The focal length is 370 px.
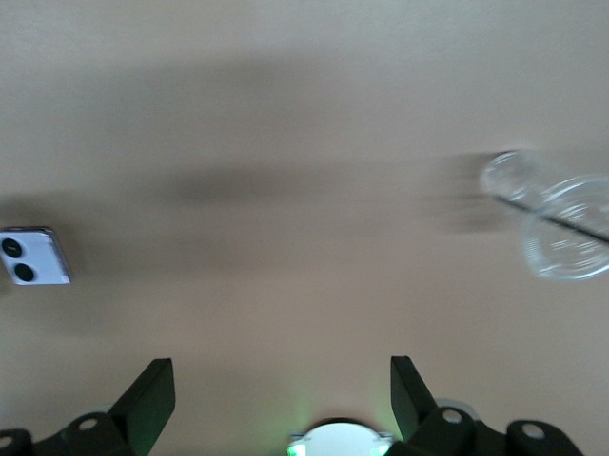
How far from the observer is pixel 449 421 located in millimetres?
101

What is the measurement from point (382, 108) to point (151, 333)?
1.553 feet

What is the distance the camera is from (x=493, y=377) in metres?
0.582

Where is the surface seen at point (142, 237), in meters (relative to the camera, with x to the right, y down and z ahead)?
(-0.220, 0.011, 0.491)

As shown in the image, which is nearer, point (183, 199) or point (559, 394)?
point (183, 199)

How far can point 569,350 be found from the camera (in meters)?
0.547

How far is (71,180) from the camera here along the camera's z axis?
0.456 meters

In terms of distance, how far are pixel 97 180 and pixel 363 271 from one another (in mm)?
359

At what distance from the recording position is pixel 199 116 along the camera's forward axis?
0.412 m

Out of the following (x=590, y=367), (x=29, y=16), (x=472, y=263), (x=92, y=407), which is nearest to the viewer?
(x=29, y=16)

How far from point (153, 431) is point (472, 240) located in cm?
43.5

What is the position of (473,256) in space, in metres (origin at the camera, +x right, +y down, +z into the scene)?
(0.217, 0.036, 0.479)

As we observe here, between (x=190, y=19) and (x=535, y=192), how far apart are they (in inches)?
16.34

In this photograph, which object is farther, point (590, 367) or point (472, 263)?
point (590, 367)

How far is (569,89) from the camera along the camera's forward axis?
0.379 meters

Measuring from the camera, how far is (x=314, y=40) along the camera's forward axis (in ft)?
1.213

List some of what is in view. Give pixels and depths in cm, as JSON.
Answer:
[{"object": "phone", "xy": [35, 257], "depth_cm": 49.1}]

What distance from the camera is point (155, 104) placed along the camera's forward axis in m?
0.408
